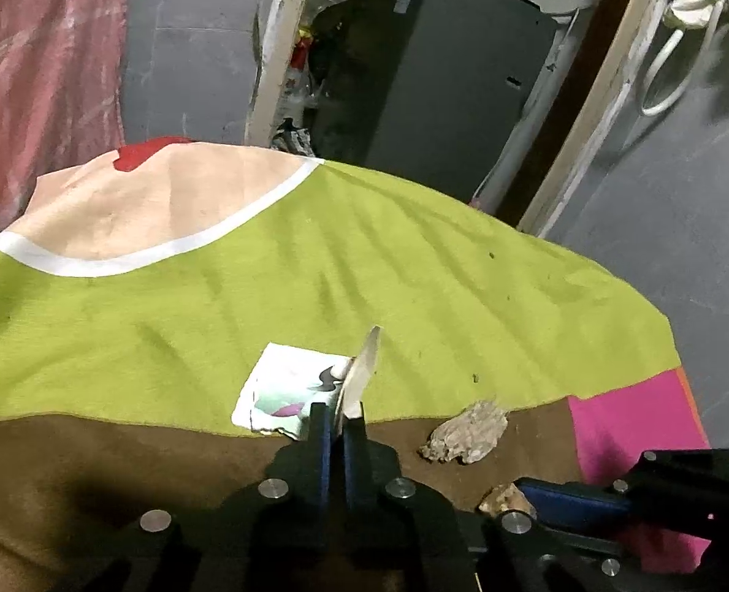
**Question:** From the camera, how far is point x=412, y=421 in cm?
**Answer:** approximately 13.5 centimeters

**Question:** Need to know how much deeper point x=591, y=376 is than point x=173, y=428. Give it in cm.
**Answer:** approximately 8.9 centimeters

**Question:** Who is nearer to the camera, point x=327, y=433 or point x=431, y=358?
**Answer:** point x=327, y=433

